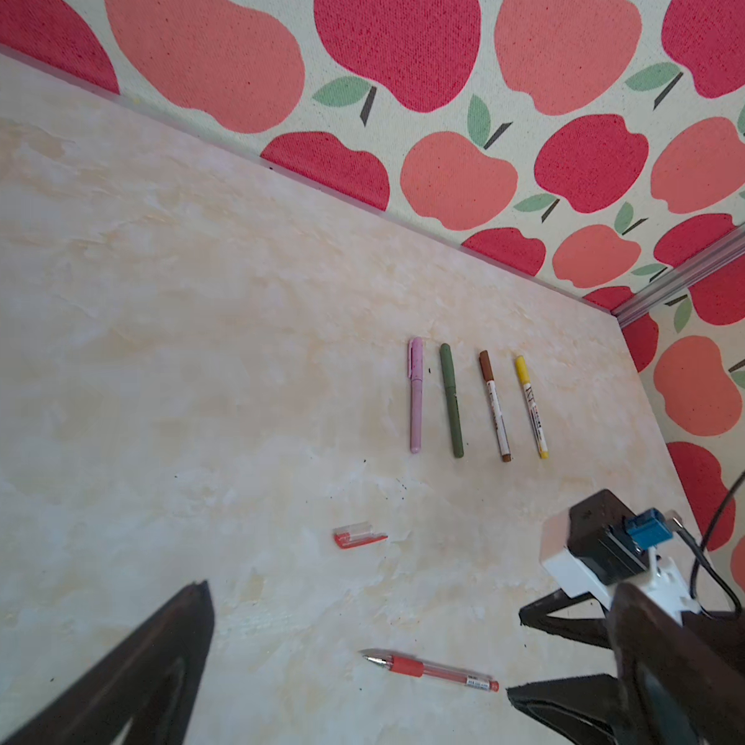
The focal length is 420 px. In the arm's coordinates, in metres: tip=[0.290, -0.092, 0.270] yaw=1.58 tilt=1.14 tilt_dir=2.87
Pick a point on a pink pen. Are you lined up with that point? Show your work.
Pink pen: pixel (416, 392)
Spot straight below the gripper: (198, 649)
Error right in the picture ≈ 0.170 m
Error up in the picture ≈ 0.231 m
Picture right, in the arm's axes = (cos(yaw), sin(yaw)) = (cos(1.58), sin(1.58)) = (-0.009, 1.000)
Picture up, in the arm's axes = (-sin(yaw), cos(yaw)) = (-1.000, -0.009)
Move = error right * picture right + error up * picture up = 0.170 * (-0.009, 1.000) + 0.231 * (-1.000, -0.009) = (-0.233, 0.168) m
Goal = tip + move = (0.290, -0.092) + (-0.233, 0.168) = (0.057, 0.076) m
Distance to move = sqrt((-0.233)^2 + 0.168^2) = 0.287 m
Lined up (within 0.02 m)? 0.287 >= 0.02, so no
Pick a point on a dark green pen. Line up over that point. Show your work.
Dark green pen: pixel (451, 411)
Spot straight below the gripper: (198, 649)
Error right in the picture ≈ 0.222 m
Error up in the picture ≈ 0.225 m
Picture right, in the arm's axes = (cos(yaw), sin(yaw)) = (cos(1.58), sin(1.58)) = (-0.009, 1.000)
Picture up, in the arm's axes = (-sin(yaw), cos(yaw)) = (-1.000, -0.009)
Move = error right * picture right + error up * picture up = 0.222 * (-0.009, 1.000) + 0.225 * (-1.000, -0.009) = (-0.227, 0.220) m
Goal = tip + move = (0.290, -0.092) + (-0.227, 0.220) = (0.063, 0.128) m
Distance to move = sqrt((-0.227)^2 + 0.220^2) = 0.316 m
Lined up before the move (within 0.02 m)? 0.316 >= 0.02, so no
